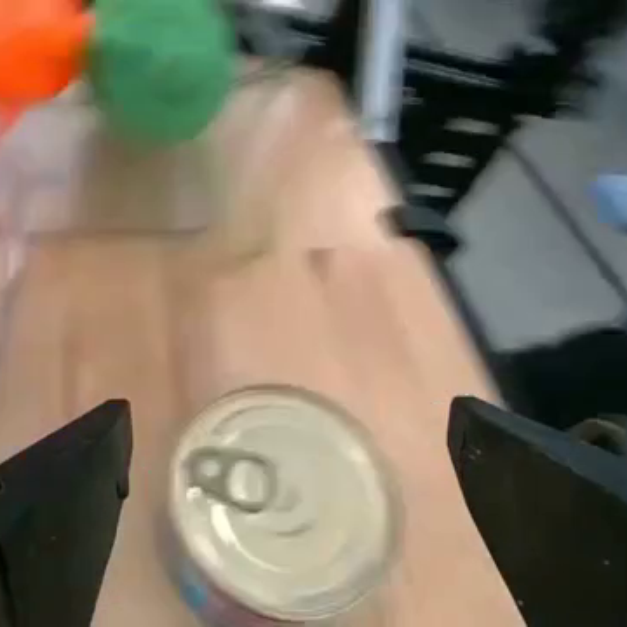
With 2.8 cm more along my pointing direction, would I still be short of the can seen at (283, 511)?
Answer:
yes
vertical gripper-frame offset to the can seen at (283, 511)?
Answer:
Should be 7.6 cm down.
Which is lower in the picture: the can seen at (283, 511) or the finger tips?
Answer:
In the picture, the can seen at (283, 511) appears lower than the finger tips.
